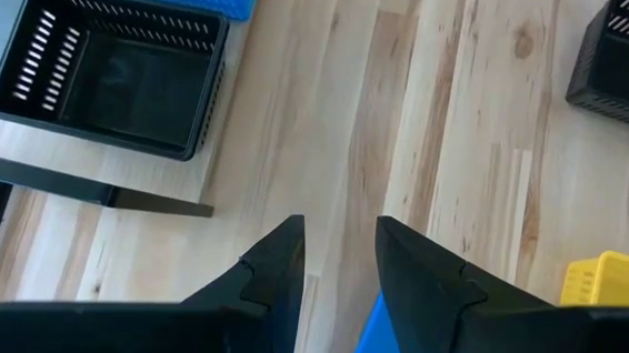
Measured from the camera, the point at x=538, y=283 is 336 mm away.
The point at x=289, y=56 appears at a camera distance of 369 mm.
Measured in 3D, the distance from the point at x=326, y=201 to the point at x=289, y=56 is 154 mm.
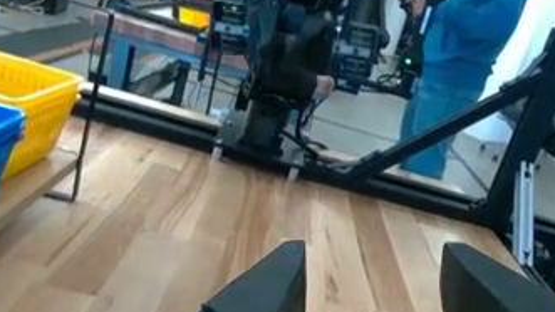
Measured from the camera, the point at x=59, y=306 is 391 mm away.
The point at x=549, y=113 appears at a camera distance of 729 mm.
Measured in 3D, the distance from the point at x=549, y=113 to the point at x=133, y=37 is 1535 mm.
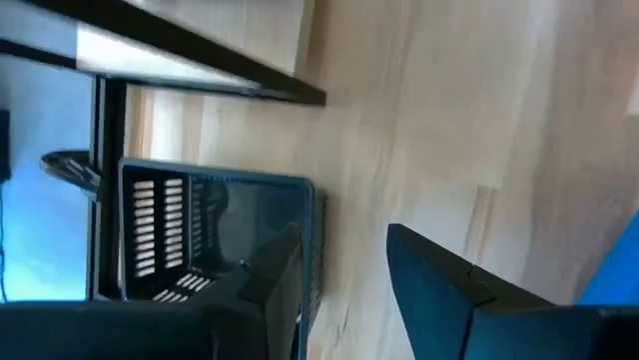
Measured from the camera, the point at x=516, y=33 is 173 mm away.
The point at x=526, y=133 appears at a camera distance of 175 mm.
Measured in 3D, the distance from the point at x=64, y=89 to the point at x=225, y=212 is 236 mm.
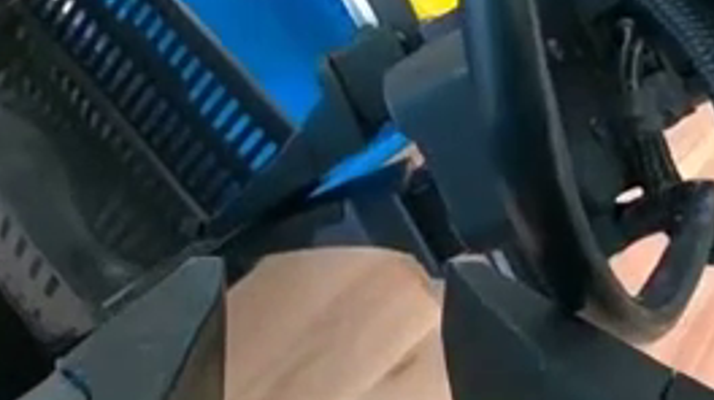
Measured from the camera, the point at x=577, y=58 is 234 mm away.
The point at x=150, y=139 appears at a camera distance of 373 mm.
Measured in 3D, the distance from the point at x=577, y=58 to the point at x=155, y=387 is 186 mm.
